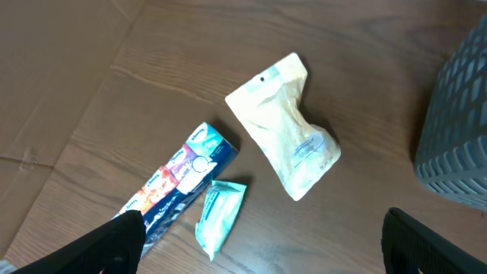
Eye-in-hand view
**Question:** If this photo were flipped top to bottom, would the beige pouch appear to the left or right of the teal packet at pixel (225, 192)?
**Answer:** right

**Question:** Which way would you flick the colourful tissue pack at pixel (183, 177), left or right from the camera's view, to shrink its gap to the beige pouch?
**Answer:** right

